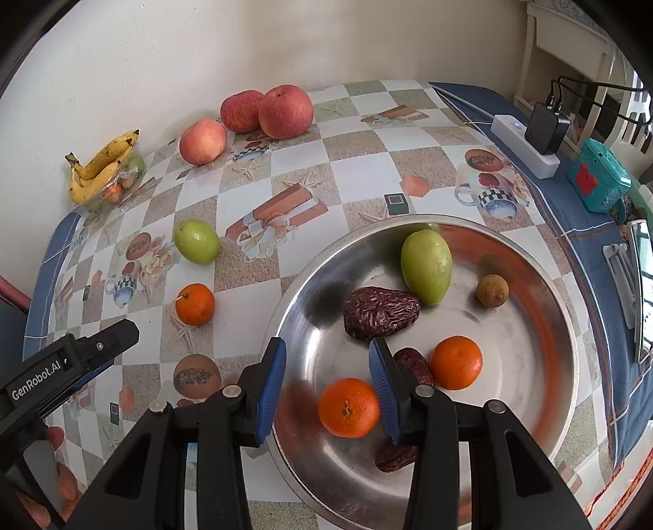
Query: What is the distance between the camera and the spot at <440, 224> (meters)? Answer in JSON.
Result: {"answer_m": 0.175}
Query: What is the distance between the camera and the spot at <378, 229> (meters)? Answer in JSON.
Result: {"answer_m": 0.178}
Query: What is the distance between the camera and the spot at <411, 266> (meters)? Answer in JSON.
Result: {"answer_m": 0.168}
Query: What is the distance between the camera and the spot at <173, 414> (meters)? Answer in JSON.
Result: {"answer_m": 0.065}
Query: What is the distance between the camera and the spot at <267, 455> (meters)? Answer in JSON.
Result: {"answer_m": 0.150}
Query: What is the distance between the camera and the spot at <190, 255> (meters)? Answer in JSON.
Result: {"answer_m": 0.203}
